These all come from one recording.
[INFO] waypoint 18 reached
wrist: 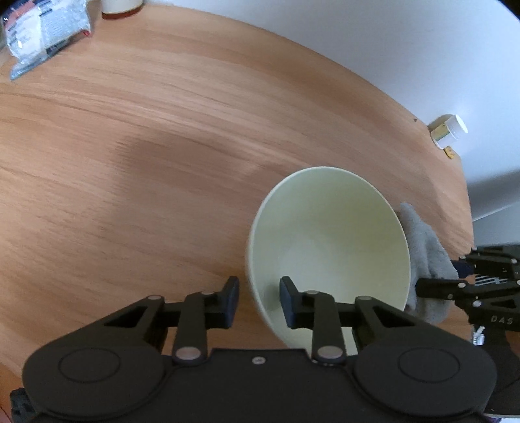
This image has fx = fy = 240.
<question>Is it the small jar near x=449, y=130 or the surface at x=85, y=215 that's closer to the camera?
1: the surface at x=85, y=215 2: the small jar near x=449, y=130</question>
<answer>1</answer>
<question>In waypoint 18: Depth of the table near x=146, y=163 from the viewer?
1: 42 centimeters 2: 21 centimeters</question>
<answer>2</answer>
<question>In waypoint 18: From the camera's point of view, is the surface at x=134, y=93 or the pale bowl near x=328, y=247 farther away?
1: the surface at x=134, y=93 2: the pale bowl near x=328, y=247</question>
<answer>1</answer>
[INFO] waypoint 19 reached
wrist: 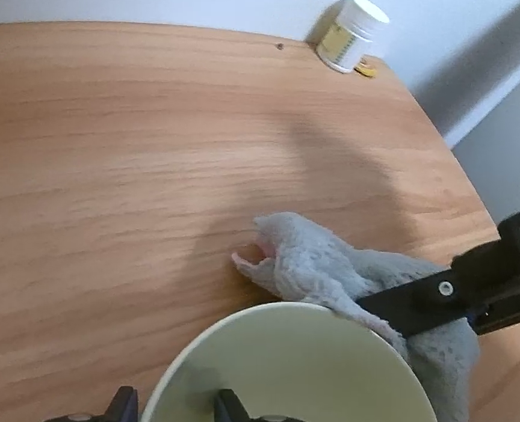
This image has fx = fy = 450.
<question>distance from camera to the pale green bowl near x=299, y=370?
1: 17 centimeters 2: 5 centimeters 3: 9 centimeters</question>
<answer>1</answer>
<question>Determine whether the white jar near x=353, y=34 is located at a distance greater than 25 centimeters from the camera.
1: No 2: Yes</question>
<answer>2</answer>
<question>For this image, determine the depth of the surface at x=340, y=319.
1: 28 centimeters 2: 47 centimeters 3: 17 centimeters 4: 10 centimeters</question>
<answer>3</answer>
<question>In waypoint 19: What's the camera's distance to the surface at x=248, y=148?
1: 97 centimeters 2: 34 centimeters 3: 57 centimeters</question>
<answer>2</answer>
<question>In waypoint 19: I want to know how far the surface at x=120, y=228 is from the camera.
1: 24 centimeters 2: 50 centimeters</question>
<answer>1</answer>
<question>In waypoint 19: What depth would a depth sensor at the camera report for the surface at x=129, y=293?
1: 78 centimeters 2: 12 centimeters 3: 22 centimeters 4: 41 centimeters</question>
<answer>3</answer>
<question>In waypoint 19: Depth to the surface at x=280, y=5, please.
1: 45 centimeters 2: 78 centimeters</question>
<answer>1</answer>
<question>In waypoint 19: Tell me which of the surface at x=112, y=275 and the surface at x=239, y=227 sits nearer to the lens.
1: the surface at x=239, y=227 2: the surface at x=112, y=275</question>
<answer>2</answer>
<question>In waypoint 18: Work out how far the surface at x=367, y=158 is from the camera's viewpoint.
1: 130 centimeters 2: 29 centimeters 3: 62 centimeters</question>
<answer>2</answer>
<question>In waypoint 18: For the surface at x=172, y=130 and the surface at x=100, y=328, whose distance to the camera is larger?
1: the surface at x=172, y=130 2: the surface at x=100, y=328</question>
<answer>1</answer>
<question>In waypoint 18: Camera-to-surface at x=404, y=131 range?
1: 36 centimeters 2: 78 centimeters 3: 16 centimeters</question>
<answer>1</answer>
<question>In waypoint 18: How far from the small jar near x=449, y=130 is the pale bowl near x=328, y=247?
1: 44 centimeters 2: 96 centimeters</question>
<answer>1</answer>
